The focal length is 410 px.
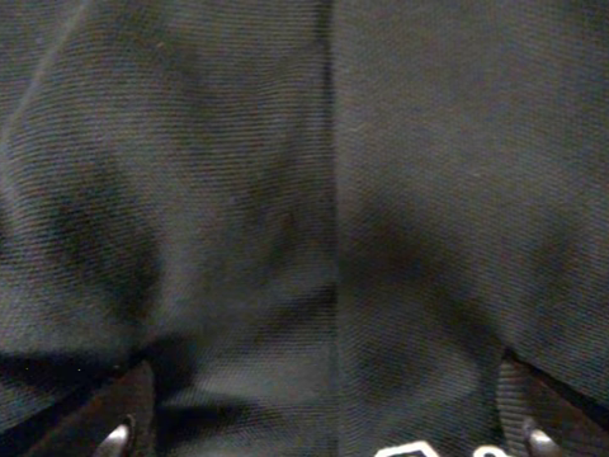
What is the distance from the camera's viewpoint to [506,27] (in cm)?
7.8

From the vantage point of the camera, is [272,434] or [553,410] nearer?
[553,410]

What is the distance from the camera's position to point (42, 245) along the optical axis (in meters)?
0.083

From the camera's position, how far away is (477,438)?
94 millimetres

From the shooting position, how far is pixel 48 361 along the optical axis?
9.0 cm

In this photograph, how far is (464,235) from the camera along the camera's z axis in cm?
8.5

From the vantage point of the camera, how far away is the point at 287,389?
9.5cm

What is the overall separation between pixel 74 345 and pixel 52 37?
0.206 ft

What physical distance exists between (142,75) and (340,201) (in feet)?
0.155

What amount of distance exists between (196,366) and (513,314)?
72 millimetres

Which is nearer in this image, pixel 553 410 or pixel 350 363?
pixel 553 410

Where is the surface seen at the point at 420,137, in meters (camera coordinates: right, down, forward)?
(0.024, -0.019, 0.084)

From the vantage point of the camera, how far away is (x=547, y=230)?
83 mm

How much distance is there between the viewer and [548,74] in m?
0.077

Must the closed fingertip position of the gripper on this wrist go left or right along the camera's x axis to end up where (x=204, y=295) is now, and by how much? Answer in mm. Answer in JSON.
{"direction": "left", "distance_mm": 28}

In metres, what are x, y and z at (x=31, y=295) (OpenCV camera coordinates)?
(-0.053, 0.013, 0.084)

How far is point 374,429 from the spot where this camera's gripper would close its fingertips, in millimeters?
16

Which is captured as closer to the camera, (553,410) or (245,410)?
(553,410)

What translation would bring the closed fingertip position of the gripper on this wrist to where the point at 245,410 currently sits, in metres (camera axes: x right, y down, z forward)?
(-0.021, 0.008, 0.002)

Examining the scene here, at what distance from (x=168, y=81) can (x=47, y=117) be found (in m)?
0.024

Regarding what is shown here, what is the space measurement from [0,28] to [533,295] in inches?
4.85

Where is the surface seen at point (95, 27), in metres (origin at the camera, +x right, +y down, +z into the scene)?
(-0.041, -0.040, 0.084)

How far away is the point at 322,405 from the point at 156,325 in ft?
0.137

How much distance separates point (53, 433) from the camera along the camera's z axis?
64 mm
